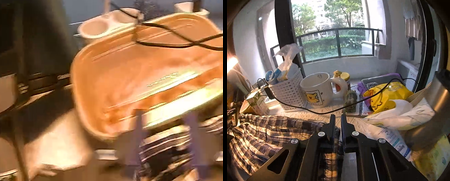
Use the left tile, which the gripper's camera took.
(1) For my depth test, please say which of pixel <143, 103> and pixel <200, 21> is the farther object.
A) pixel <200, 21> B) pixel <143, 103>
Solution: A
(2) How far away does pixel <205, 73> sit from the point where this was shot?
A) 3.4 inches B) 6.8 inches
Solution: B
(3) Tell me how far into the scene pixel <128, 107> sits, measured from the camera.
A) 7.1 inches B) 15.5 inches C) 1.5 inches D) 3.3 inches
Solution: A
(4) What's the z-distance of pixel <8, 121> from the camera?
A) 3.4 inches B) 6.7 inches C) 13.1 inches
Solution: B
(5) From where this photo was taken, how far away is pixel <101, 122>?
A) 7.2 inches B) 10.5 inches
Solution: A
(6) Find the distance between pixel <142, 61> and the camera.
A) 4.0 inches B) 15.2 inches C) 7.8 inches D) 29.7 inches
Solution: C
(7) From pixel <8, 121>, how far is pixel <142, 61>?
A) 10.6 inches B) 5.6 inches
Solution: B
